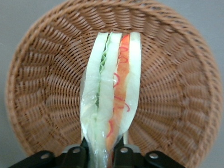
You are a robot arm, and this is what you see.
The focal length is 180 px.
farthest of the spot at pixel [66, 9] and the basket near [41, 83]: basket near [41, 83]
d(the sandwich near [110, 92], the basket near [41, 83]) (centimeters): 16.8
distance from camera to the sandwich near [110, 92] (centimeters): 15.2
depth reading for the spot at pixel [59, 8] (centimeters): 21.6
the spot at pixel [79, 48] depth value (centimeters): 26.6
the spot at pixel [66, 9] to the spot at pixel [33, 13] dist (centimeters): 9.4
